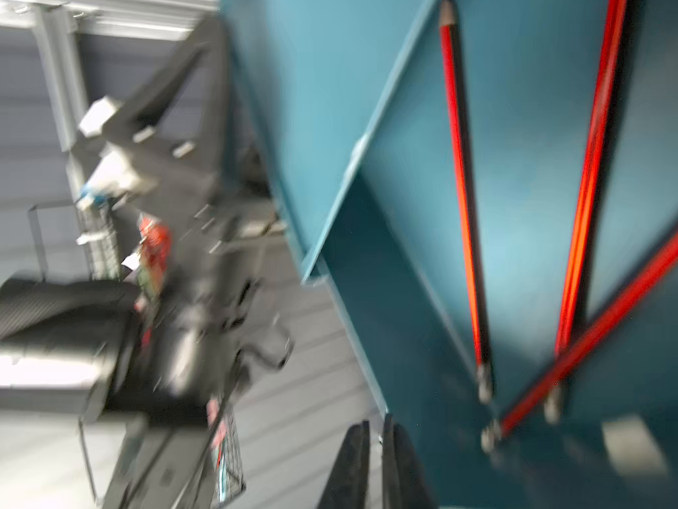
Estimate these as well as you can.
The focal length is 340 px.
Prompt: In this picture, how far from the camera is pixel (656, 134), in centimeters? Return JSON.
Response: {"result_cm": 9.1}

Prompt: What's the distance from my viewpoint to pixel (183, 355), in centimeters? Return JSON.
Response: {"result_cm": 23.3}

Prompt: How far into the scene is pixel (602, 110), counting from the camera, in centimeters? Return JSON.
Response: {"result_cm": 9.9}

